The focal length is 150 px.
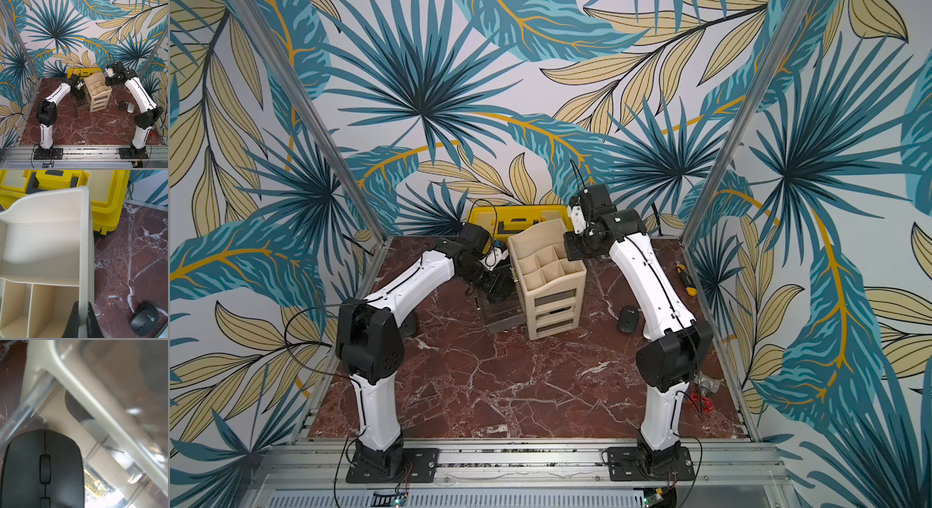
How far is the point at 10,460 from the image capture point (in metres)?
0.088

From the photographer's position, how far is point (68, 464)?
102 mm

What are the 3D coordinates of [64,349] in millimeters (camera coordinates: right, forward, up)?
(-7, 52, 22)

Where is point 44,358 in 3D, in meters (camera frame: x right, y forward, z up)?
(-0.014, 0.052, 0.021)

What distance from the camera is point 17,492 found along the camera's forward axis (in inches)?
3.34

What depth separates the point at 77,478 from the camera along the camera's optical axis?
103 mm

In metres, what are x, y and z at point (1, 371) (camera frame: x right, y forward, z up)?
(-0.106, 0.184, 0.065)

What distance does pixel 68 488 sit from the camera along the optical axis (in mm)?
98

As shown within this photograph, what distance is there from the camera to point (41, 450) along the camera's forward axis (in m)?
0.097

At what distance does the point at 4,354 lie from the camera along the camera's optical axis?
0.613ft

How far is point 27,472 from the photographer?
9.0 cm

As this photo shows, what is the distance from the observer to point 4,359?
0.610 ft
